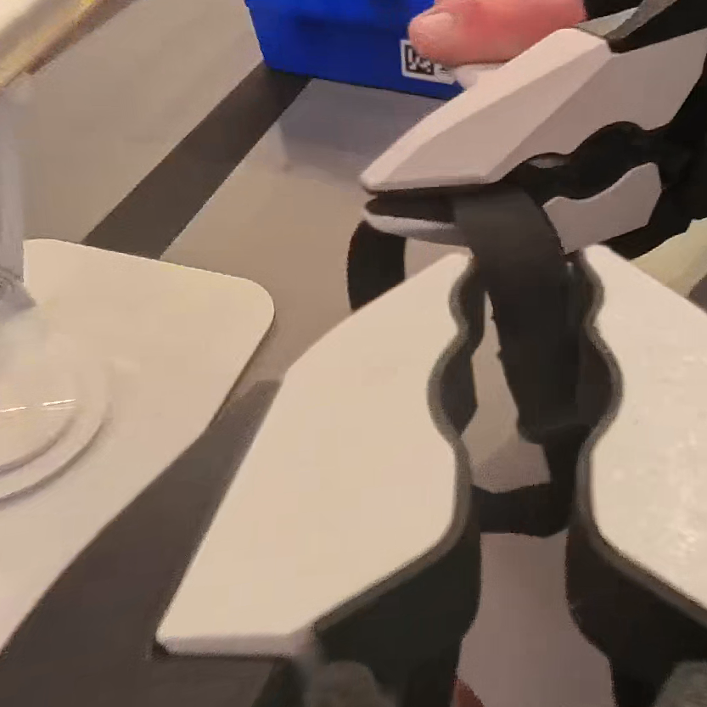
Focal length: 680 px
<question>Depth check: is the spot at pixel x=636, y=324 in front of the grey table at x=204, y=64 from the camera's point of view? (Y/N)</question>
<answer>Y.</answer>
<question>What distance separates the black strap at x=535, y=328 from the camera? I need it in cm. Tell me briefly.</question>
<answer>From where the picture was taken, the black strap at x=535, y=328 is about 13.8 centimetres away.</answer>
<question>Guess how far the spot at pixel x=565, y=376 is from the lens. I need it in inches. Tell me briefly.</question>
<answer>The spot at pixel x=565, y=376 has a depth from the camera of 5.4 inches.</answer>
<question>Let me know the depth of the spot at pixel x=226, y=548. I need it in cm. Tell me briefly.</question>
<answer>Looking through the camera, the spot at pixel x=226, y=548 is about 7.7 centimetres away.</answer>
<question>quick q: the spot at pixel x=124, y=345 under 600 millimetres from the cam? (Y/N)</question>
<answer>Y.</answer>
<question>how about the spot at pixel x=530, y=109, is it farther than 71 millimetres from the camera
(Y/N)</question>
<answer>Y.</answer>
